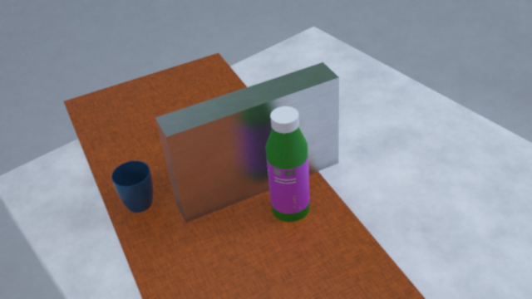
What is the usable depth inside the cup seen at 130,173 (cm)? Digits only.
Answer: 5
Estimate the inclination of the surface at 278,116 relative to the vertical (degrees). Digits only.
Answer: 90
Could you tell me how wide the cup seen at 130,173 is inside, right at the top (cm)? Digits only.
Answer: 4
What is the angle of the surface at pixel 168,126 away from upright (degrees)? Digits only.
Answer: 90
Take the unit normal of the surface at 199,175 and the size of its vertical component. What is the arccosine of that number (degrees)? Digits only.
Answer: 90
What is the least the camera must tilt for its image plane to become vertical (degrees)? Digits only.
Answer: 41
